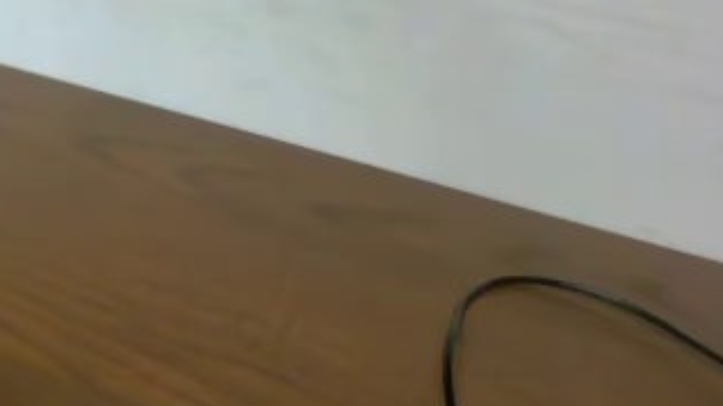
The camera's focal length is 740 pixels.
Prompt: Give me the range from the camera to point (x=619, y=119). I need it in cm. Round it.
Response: Roughly 57 centimetres from the viewpoint.

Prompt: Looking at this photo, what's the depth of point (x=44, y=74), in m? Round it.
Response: Close to 0.66 metres.

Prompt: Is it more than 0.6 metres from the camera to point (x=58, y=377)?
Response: No.

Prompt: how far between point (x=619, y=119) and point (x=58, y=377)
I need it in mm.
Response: roughly 428 millimetres

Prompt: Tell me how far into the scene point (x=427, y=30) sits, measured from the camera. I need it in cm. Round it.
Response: Somewhere near 57 centimetres.

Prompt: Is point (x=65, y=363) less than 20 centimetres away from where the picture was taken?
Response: No.

